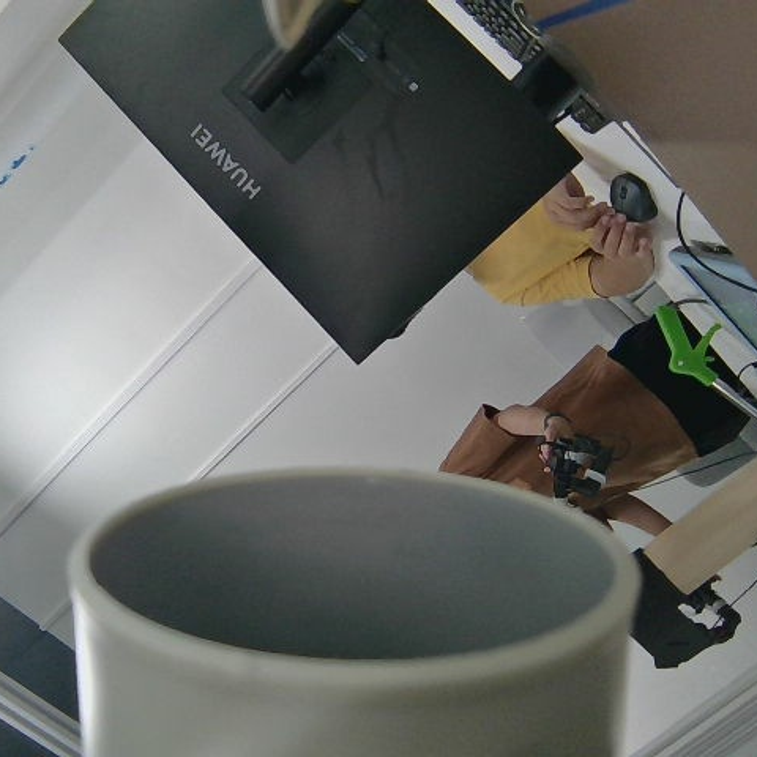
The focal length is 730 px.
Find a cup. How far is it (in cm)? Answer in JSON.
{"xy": [289, 614], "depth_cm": 14.9}
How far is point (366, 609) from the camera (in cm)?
14.9
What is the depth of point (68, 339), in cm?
273.4
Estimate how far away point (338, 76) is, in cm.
78.7
